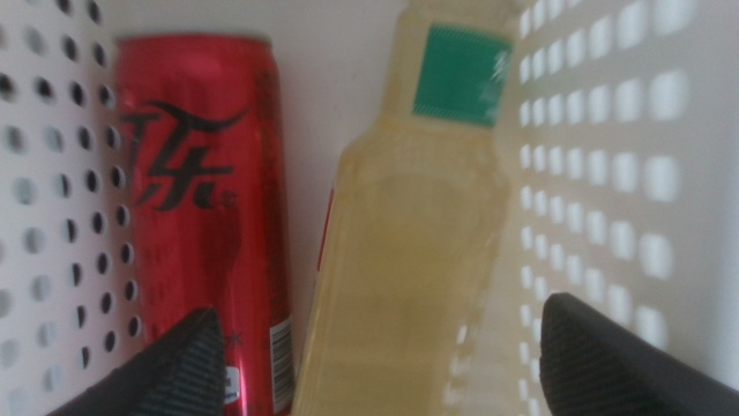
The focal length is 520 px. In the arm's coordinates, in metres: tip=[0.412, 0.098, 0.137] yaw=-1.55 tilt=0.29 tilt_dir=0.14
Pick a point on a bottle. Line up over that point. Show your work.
Bottle: at (437, 198)
Where the gripper would land: (389, 267)
Gap right in the picture ≈ 0.021 m
Gap up in the picture ≈ 0.028 m
Picture right, in the arm's axes = (cos(yaw), sin(yaw)) = (cos(-1.55), sin(-1.55)) = (0.021, -1.000)
Picture up, in the arm's axes = (-sin(yaw), cos(yaw)) = (1.000, 0.021)
Move = gap right · picture right + gap up · picture up = 0.021 · (0.021, -1.000) + 0.028 · (1.000, 0.021) = (0.028, -0.020) m
Goal = tip + move = (0.412, 0.098) + (0.028, -0.020) = (0.440, 0.078) m
Distance to move = √(0.028² + (-0.020)²) = 0.034 m
Already lined up (within 0.02 m)? 0.034 ≥ 0.02, so no
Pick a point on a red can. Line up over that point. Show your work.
Red can: at (196, 80)
Where the gripper would land: (389, 267)
Gap right in the picture ≈ -0.063 m
Gap up in the picture ≈ 0.072 m
Picture right, in the arm's axes = (cos(yaw), sin(yaw)) = (cos(-1.55), sin(-1.55)) = (0.021, -1.000)
Picture up, in the arm's axes = (-sin(yaw), cos(yaw)) = (1.000, 0.021)
Move = gap right · picture right + gap up · picture up = -0.063 · (0.021, -1.000) + 0.072 · (1.000, 0.021) = (0.071, 0.065) m
Goal = tip + move = (0.412, 0.098) + (0.071, 0.065) = (0.483, 0.163) m
Distance to move = √(0.071² + 0.065²) = 0.096 m
Already lined up (within 0.02 m)? 0.096 ≥ 0.02, so no
